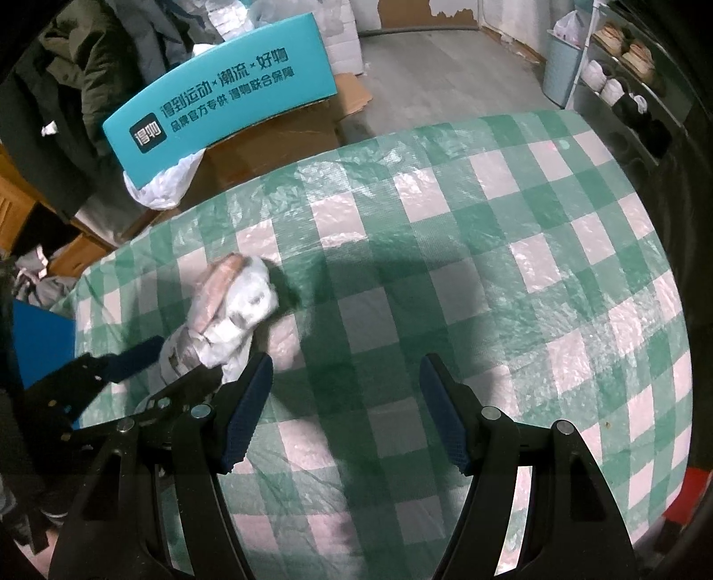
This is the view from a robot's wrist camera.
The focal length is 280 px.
Which is nearer in depth, pixel [153, 294] or pixel [574, 231]? pixel [574, 231]
Measure pixel [198, 416] to pixel [153, 294], straight line. In inches, please. 6.9
Find which of pixel [420, 424] and pixel [465, 132] lies farther from the camera. pixel [465, 132]
How much distance separates the camera from pixel [260, 295] in inches? 5.4
